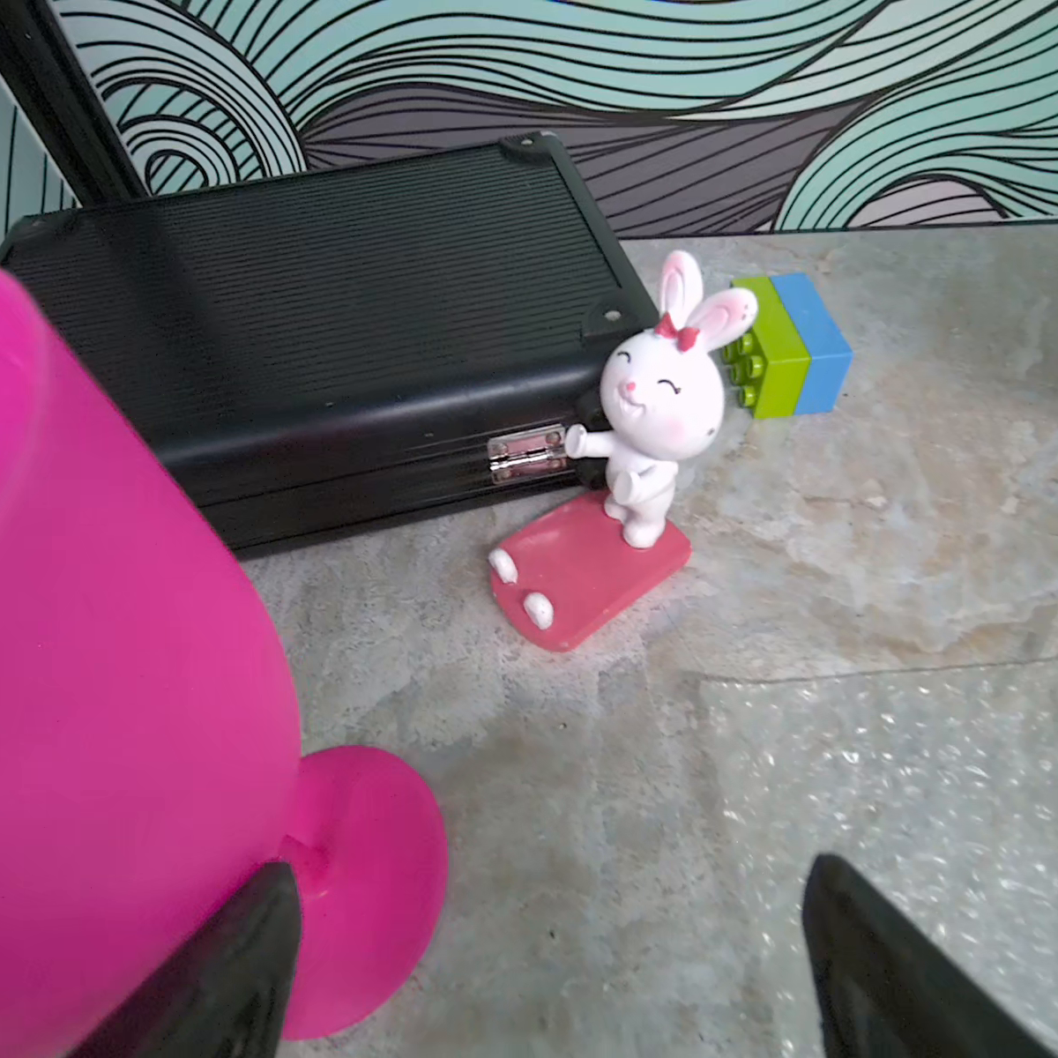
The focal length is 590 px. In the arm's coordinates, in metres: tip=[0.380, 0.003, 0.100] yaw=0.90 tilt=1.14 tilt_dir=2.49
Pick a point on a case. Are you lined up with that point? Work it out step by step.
Case: at (309, 320)
Spot straight below the gripper: (569, 943)
Error right in the image ~ -0.100 m
Error up in the image ~ 0.200 m
Image right, in the arm's axes = (cos(yaw), sin(yaw)) = (cos(0.90), sin(0.90)) = (0.622, 0.783)
Image up, in the arm's axes = (-sin(yaw), cos(yaw)) = (-0.783, 0.622)
Move = error right * image right + error up * image up = -0.100 * (0.622, 0.783) + 0.200 * (-0.783, 0.622) = (-0.219, 0.046) m
Goal = tip + move = (0.380, 0.003) + (-0.219, 0.046) = (0.161, 0.049) m
Distance to move = sqrt((-0.219)**2 + 0.046**2) = 0.224 m
Lined up (within 0.02 m)? 0.224 >= 0.02, so no
